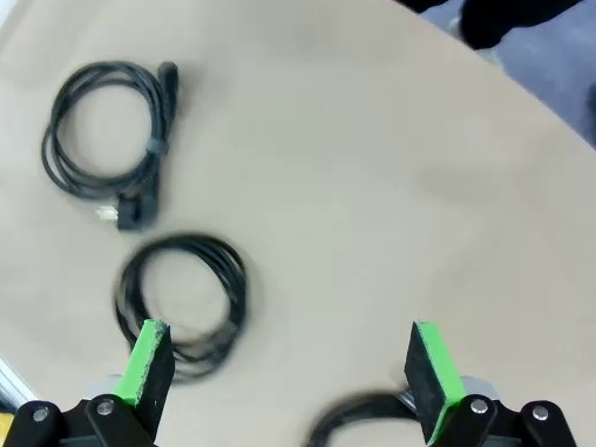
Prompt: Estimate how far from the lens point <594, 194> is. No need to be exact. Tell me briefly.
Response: 339 mm or so.

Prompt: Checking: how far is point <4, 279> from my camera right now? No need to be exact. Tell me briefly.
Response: About 439 mm.

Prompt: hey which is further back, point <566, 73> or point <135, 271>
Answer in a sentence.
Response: That would be point <566, 73>.

